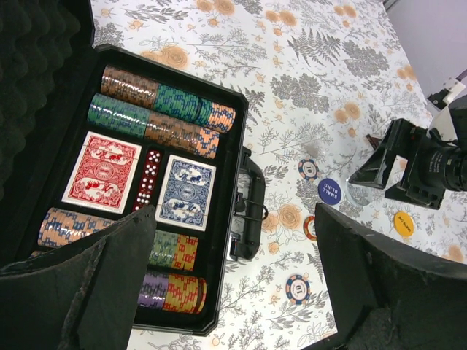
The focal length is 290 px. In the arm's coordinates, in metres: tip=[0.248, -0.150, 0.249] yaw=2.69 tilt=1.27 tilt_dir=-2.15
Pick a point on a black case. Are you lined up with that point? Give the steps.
Black case: at (54, 129)
Where the gripper would land if lowered vertically: (169, 254)
Error right in the picture: about -0.135 m
Error up in the picture: about 0.122 m
Picture right, in the arm's axes = (cos(yaw), sin(yaw)) = (cos(2.69), sin(2.69)) = (-0.900, 0.436)
Picture up, in the arm's axes = (-sin(yaw), cos(yaw)) = (-0.436, -0.900)
Move = error right * picture right + error up * picture up = -0.135 * (-0.900, 0.436) + 0.122 * (-0.436, -0.900) = (0.068, -0.169) m
Goal = tip + move = (0.248, -0.150) + (0.068, -0.169) = (0.316, -0.319) m
Distance to move = sqrt(0.068^2 + (-0.169)^2) = 0.182 m
Lined up (within 0.02 m)? 0.182 >= 0.02, so no
